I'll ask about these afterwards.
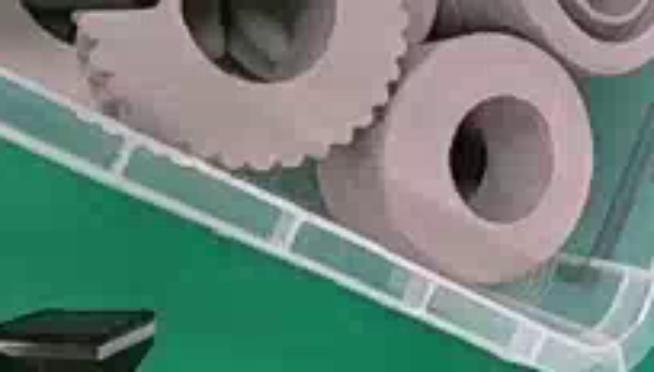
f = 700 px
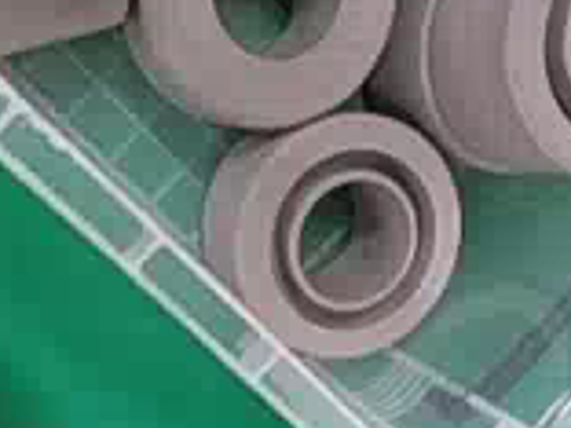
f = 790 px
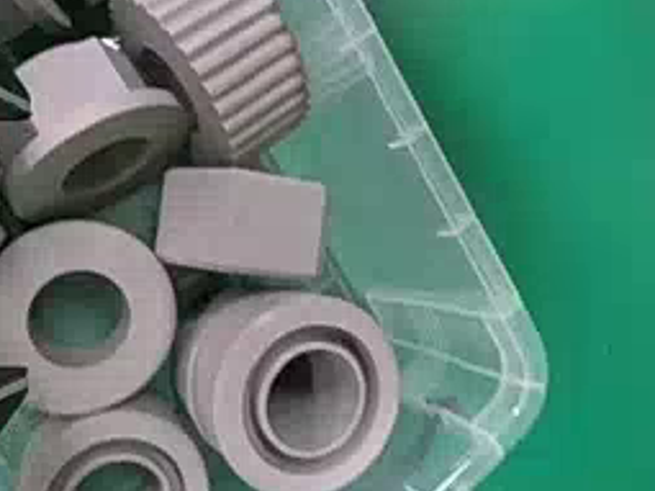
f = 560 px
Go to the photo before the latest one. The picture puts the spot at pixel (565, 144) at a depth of two hundred eighty-seven millimetres.
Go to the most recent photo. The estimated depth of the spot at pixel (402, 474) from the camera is two hundred eighty-one millimetres.
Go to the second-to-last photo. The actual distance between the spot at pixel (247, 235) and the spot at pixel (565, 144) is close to one hundred sixteen millimetres.
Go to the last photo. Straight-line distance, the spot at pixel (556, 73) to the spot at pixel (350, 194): two hundred sixty-nine millimetres.
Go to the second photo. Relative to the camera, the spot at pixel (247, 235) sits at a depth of three hundred two millimetres.
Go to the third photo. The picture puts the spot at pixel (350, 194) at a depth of three hundred eleven millimetres.
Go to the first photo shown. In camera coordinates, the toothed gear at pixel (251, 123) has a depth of two hundred thirty-two millimetres.
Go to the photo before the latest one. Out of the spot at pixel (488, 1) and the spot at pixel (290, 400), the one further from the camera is the spot at pixel (488, 1).
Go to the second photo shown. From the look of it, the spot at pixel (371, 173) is three hundred seventeen millimetres from the camera.
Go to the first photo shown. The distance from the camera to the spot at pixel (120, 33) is two hundred seventeen millimetres.
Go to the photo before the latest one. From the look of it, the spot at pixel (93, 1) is two hundred seventy-two millimetres from the camera.
